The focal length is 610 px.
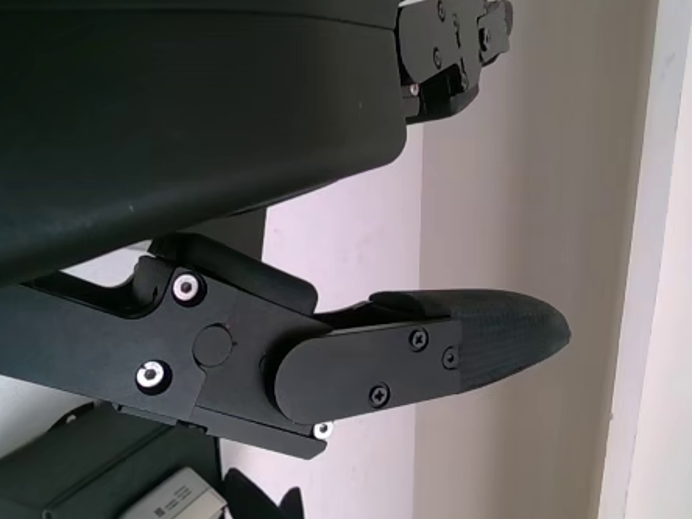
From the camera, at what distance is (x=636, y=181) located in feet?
1.915

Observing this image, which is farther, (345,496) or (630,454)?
(630,454)

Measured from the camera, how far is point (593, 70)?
0.608 meters

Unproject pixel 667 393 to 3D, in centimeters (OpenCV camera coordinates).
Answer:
(33.2, 13.8, 62.1)

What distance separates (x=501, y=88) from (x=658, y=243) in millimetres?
223

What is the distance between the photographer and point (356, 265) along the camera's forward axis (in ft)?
1.526

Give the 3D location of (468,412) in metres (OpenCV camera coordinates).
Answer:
(0.143, 0.178, 0.705)

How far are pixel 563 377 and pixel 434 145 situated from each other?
0.290 metres

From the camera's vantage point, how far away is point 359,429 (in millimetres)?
472

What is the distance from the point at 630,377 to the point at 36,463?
0.557 meters

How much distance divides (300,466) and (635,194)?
415 mm

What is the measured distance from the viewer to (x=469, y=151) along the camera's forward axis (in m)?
0.665

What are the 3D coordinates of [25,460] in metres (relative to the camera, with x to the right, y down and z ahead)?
(-0.107, 0.067, 0.200)

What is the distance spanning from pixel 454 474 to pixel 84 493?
60.6 centimetres

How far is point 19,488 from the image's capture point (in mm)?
186

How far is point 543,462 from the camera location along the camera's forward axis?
26.70 inches

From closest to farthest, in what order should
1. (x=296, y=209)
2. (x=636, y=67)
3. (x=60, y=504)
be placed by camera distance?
(x=60, y=504)
(x=296, y=209)
(x=636, y=67)

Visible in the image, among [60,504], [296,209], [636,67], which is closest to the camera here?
[60,504]

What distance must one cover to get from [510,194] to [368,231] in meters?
0.237

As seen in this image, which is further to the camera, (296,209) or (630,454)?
(630,454)

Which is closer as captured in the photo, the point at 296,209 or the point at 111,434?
the point at 111,434

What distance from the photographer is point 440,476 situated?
2.398 feet

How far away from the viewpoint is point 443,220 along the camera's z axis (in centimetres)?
68.7
